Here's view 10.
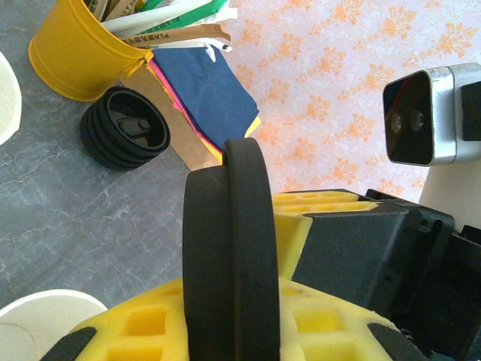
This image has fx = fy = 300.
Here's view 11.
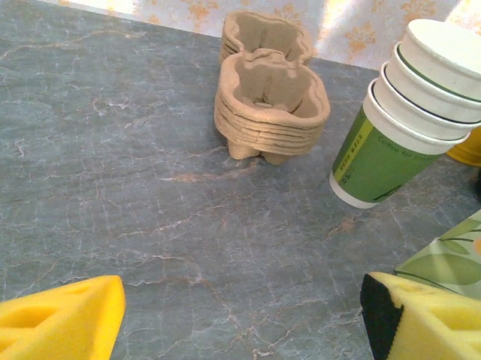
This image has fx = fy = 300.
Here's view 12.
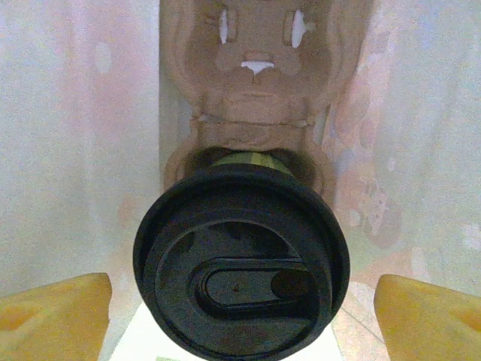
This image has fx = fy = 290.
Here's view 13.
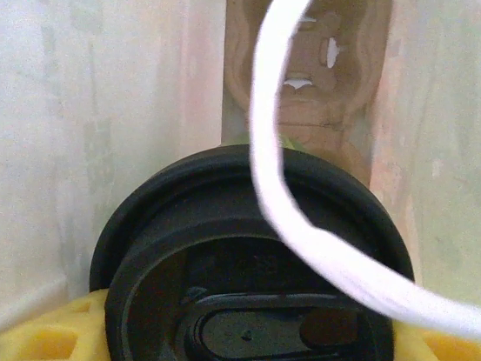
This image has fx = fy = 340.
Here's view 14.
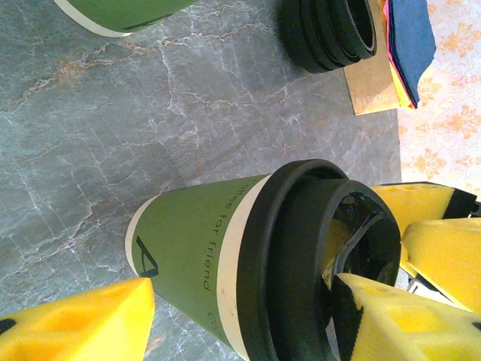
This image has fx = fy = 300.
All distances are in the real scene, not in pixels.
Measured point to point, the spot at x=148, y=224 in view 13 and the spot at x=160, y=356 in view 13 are 31 mm apart.
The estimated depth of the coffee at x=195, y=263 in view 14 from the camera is 109 mm.
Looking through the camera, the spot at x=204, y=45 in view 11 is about 463 mm away.
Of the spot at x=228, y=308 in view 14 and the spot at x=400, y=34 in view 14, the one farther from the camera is the spot at x=400, y=34 in view 14.
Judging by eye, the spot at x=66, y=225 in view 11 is 234 mm from the camera.
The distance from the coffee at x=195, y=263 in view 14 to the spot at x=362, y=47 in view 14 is 240 mm.
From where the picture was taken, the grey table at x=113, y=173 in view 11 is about 275 mm away.
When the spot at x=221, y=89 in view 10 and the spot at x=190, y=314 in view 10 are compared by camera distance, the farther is the spot at x=221, y=89 in view 10.
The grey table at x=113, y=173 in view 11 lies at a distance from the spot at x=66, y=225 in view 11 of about 63 mm.
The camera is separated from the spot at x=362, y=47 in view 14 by 254 mm.
